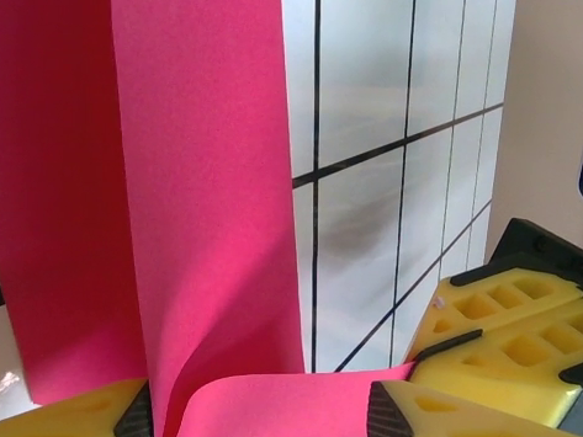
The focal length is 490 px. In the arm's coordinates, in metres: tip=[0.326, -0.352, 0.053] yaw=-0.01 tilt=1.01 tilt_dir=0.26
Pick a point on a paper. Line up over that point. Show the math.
Paper: at (174, 148)
Where the gripper would land: (127, 348)
Gap right in the picture ≈ 0.016 m
Gap up in the picture ≈ 0.046 m
Picture right, in the arm's axes = (cos(yaw), sin(yaw)) = (cos(-0.01), sin(-0.01)) = (1.000, -0.010)
Picture up, in the arm's axes = (-sin(yaw), cos(yaw)) = (0.010, 1.000)
Move = gap right × picture right + gap up × picture up = 0.016 × (1.000, -0.010) + 0.046 × (0.010, 1.000) = (0.016, 0.046) m
Goal = tip + move = (0.326, -0.352) + (0.016, 0.046) = (0.342, -0.306) m
Distance to move = √(0.016² + 0.046²) = 0.049 m
Lined up before the move (within 0.02 m)? 0.049 ≥ 0.02, so no
